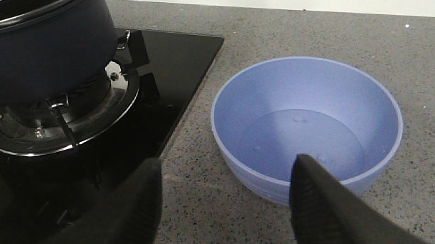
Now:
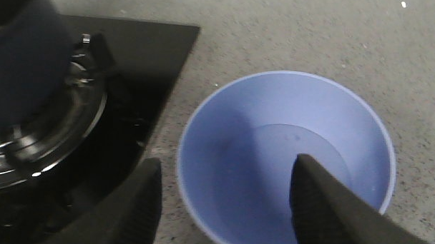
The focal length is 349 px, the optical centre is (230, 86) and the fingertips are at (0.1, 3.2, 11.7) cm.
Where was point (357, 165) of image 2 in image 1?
[369, 139]
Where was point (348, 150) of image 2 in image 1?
[360, 128]
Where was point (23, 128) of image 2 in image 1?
[69, 100]
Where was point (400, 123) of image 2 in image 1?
[407, 116]
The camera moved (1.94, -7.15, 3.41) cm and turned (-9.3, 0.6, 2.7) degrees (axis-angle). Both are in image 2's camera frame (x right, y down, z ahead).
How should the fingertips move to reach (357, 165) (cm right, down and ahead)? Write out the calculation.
In image 1: (369, 139)
Lens distortion: small
With the camera's turn undone = (369, 139) rotated by (9.3, -0.6, -2.7) degrees = (364, 75)
Parallax in y = 75 − 165 = -90 px
Pixels from centre = 75 − 86 = -11 px
Depth = (focal length × move down − pixels from centre × move ahead) ÷ parallax = (349 × (-7.15) − (-11) × 3.41) ÷ (-90) = (-2495.35 − (-37.51)) ÷ (-90) = -2457.84 ÷ (-90) = 27.3 cm
Right of the camera = (x − centre x) × depth ÷ focal length = (357 − 230) × 27.3 ÷ 349 = 9.9 cm
Down from the camera = (y − centre y) × depth ÷ focal length = (165 − 86) × 27.3 ÷ 349 = 6.2 cm
Offset = (right, down, depth) − fingertips = (9.9, 6.2, 27.3) − (0.1, 3.2, 11.7) = (9.8, 3.0, 15.6) cm
Between the fingers? no
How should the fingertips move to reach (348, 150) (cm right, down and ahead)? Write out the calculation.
In image 1: (360, 128)
Lens distortion: small
With the camera's turn undone = (360, 128) rotated by (9.3, -0.6, -2.7) degrees = (356, 65)
Parallax in y = 65 − 150 = -85 px
Pixels from centre = 65 − 86 = -21 px
Depth = (focal length × move down − pixels from centre × move ahead) ÷ parallax = (349 × (-7.15) − (-21) × 3.41) ÷ (-85) = (-2495.35 − (-71.61)) ÷ (-85) = -2423.74 ÷ (-85) = 28.5 cm
Right of the camera = (x − centre x) × depth ÷ focal length = (348 − 230) × 28.5 ÷ 349 = 9.6 cm
Down from the camera = (y − centre y) × depth ÷ focal length = (150 − 86) × 28.5 ÷ 349 = 5.2 cm
Offset = (right, down, depth) − fingertips = (9.6, 5.2, 28.5) − (0.1, 3.2, 11.7) = (9.5, 2.0, 16.8) cm
Between the fingers? no
